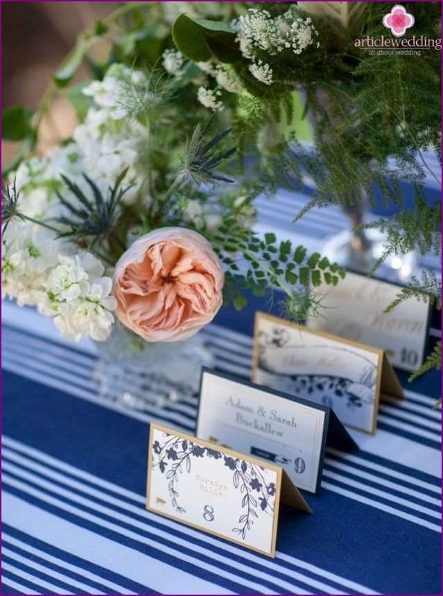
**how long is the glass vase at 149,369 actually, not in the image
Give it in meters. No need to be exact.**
About 0.10 meters

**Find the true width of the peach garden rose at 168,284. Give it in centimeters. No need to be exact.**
About 8 centimeters

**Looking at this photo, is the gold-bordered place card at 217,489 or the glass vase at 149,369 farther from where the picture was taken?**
The glass vase

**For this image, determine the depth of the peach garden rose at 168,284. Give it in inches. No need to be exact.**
About 31 inches

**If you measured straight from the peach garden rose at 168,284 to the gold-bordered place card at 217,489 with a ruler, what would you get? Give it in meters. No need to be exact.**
About 0.14 meters

